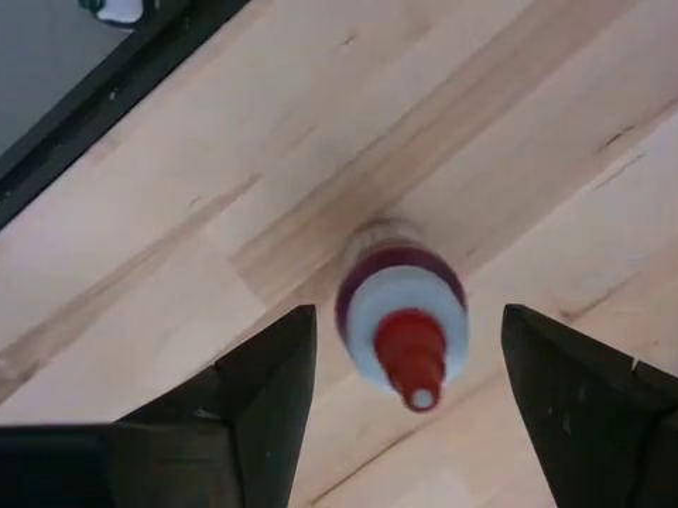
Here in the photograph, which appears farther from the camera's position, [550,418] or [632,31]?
[632,31]

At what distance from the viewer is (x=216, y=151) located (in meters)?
0.189

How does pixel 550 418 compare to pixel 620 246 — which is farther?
pixel 620 246

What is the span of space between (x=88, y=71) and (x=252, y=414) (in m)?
0.176

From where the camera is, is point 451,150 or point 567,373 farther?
point 451,150

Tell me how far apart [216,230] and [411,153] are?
8.6 centimetres

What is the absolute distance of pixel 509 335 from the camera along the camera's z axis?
100 millimetres

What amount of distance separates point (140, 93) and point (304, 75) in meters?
0.065

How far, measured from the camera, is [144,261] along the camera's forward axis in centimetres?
19.9

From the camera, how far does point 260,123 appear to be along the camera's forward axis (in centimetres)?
18.6

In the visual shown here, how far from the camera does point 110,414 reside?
0.212m

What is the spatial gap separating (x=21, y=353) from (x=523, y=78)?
24.2 centimetres

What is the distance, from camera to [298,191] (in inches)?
7.47

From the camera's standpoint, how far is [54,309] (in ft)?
0.674

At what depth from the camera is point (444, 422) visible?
0.204 metres

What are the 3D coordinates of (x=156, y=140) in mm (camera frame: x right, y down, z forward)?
(-73, -46, 190)

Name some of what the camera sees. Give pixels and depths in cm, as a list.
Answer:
- red-capped food coloring bottle [401, 323]: 9.3 cm

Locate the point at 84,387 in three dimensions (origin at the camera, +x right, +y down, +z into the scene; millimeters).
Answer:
(-112, 59, 211)
